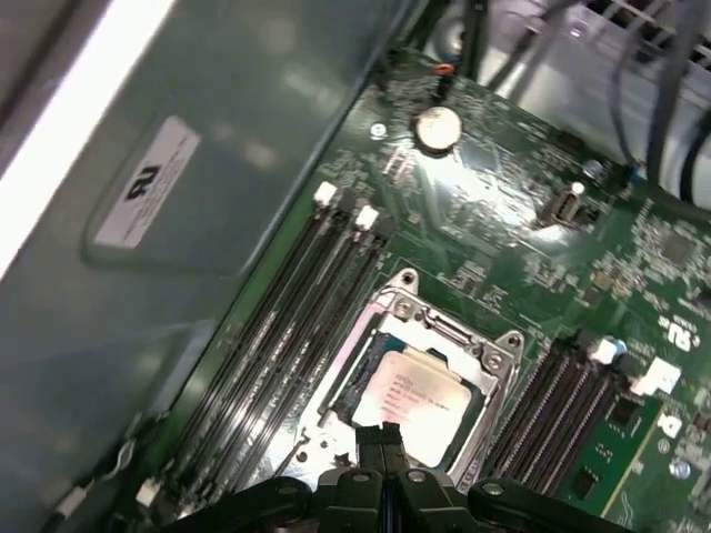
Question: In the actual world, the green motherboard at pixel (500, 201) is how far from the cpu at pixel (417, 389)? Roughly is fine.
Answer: 0.09m.

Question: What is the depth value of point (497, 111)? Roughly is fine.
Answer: 0.21m.

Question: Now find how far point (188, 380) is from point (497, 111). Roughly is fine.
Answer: 0.19m.

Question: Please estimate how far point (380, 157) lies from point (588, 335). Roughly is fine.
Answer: 0.12m.

